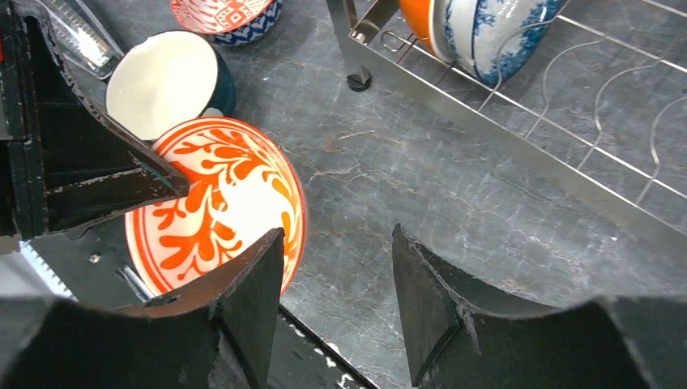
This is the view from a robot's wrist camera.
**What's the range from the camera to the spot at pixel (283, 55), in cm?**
36.5

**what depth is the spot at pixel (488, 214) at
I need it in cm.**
27.9

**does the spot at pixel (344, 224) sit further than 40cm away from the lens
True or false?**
False.

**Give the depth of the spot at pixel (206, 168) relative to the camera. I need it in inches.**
8.7

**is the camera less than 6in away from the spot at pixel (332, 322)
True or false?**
False.

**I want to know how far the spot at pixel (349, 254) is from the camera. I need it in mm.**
292

